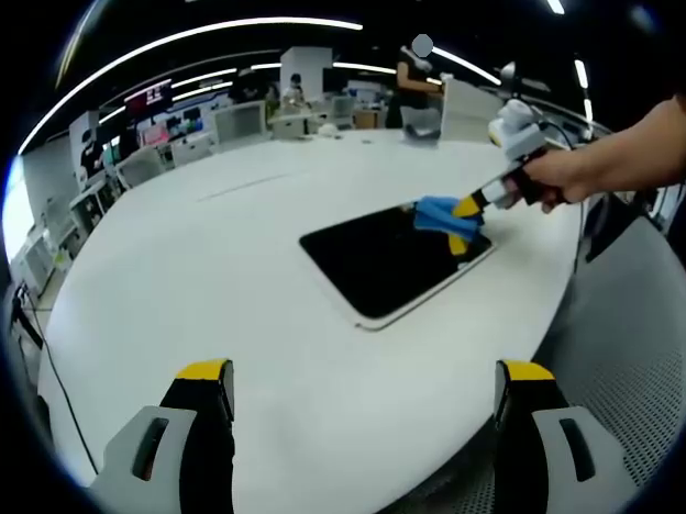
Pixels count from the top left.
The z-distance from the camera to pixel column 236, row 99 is 1.73 m.
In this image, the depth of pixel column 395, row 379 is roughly 0.16 m.
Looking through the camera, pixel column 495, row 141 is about 0.23 m away.
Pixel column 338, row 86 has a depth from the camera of 3.26 m.
